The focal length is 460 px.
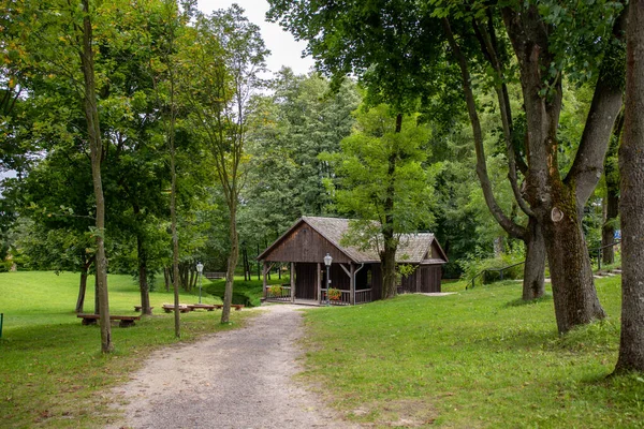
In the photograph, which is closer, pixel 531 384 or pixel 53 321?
pixel 531 384

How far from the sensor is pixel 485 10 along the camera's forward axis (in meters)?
8.62

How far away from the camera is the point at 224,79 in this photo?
14.4m

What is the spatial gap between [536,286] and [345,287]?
18.7 m

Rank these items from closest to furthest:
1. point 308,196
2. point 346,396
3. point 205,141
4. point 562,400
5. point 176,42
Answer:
point 562,400
point 346,396
point 176,42
point 205,141
point 308,196

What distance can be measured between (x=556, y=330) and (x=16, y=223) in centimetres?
1068

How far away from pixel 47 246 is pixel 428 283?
24.3m

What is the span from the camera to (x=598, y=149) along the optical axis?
7844 millimetres

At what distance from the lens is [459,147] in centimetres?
3641

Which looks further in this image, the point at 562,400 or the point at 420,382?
the point at 420,382

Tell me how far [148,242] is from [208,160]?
12.5 feet

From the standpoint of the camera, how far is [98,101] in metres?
13.3

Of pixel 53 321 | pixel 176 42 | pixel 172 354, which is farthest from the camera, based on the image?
pixel 53 321

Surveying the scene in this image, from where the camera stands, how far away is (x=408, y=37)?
439 inches

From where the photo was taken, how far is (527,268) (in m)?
13.3

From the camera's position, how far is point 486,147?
95.7 ft

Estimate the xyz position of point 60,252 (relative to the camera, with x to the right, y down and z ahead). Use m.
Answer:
(-11.98, 1.75, 21.25)

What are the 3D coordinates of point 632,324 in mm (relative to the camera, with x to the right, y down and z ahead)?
(3371, 1194, 5031)

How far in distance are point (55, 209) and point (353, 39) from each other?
403 inches

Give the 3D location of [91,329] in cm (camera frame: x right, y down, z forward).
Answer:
(-776, 389, 1563)

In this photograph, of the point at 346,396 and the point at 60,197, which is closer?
the point at 346,396

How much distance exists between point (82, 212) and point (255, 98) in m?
6.85

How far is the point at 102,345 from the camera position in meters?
10.0
